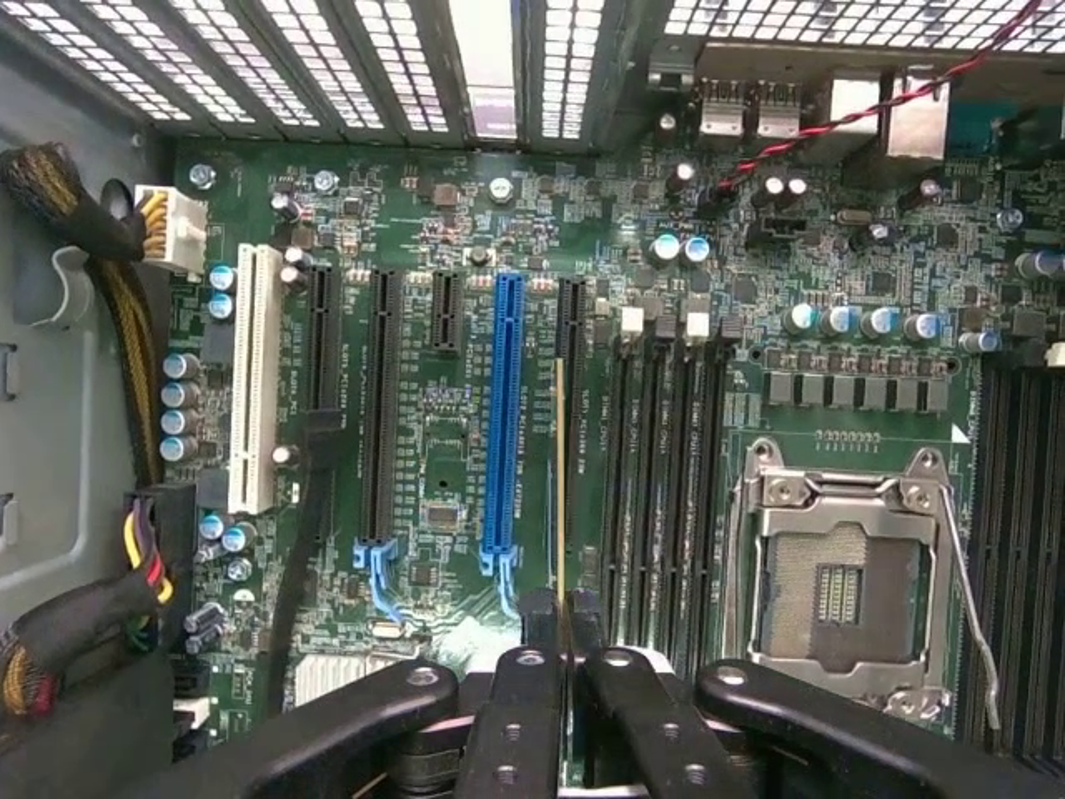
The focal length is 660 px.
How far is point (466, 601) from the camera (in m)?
0.223
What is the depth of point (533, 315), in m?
0.220
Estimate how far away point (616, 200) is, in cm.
21.9
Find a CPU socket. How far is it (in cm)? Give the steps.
Pixel: (837, 556)
Endpoints: (727, 573), (949, 584)
Apparent size = sqrt((949 - 727)^2 + (584 - 573)^2) = 222 px
Actual size: about 7.6 cm
Distance from the camera = focal length * actual size / apparent size = 660 * 7.6 / 222 = 22.6 cm
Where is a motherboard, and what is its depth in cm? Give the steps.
Pixel: (608, 378)
Endpoints: (166, 439), (973, 448)
Apparent size = sqrt((973 - 166)^2 + (448 - 439)^2) = 807 px
Actual size: about 27.1 cm
Distance from the camera = focal length * actual size / apparent size = 660 * 27.1 / 807 = 22.2 cm
